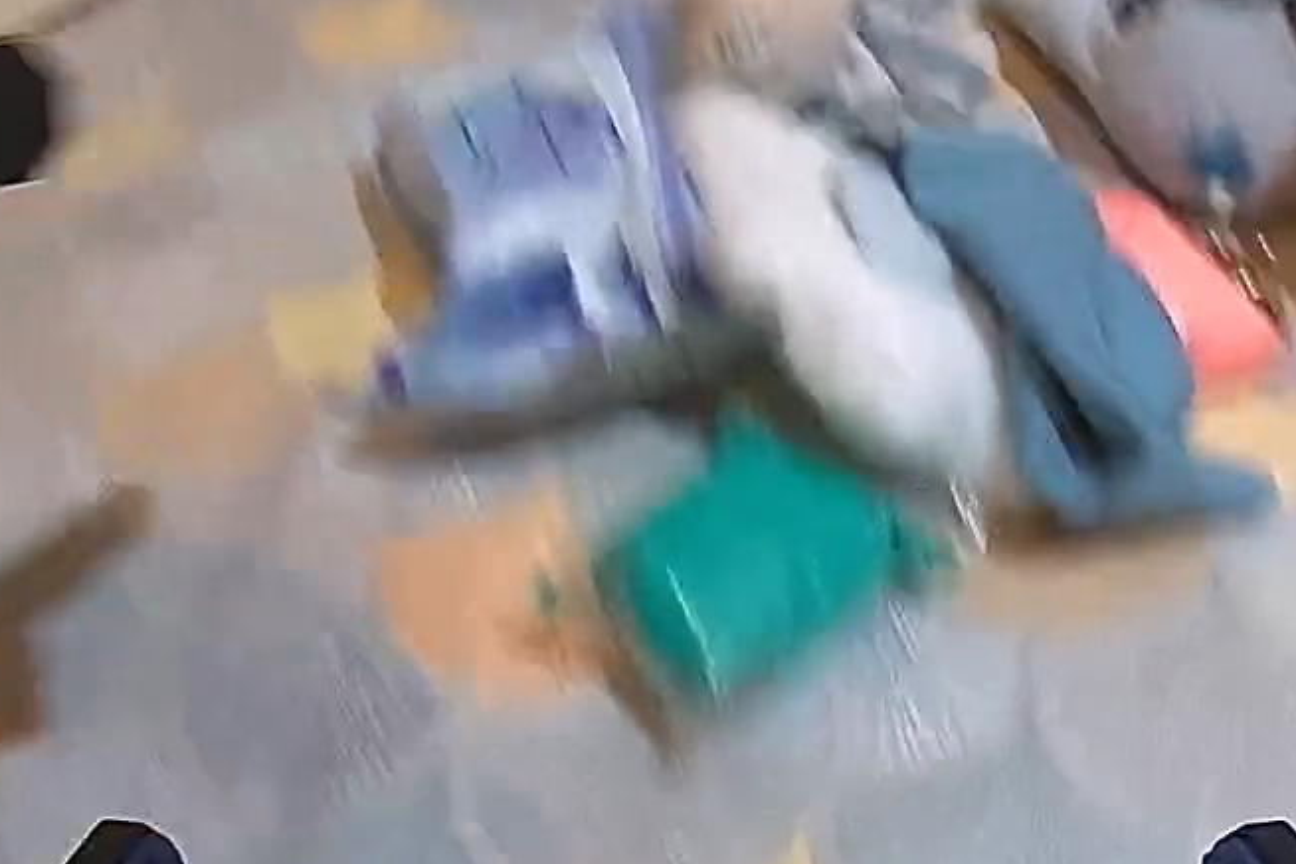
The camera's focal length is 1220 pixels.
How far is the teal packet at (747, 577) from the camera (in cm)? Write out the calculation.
True span ≈ 3.6 cm
Endpoints: (663, 495), (821, 648)
Apparent span = √((821 − 663)² + (648 − 495)²) = 220 px
Distance from the camera = focal length × true span / apparent span = 1220 × 3.6 / 220 = 20.0 cm
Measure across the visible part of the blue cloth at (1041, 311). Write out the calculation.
True span ≈ 8.2 cm
Endpoints: (939, 129), (1163, 527)
Apparent span = √((1163 − 939)² + (527 − 129)²) = 457 px
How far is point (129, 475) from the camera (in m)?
0.258
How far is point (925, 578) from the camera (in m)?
0.214
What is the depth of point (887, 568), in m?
0.200
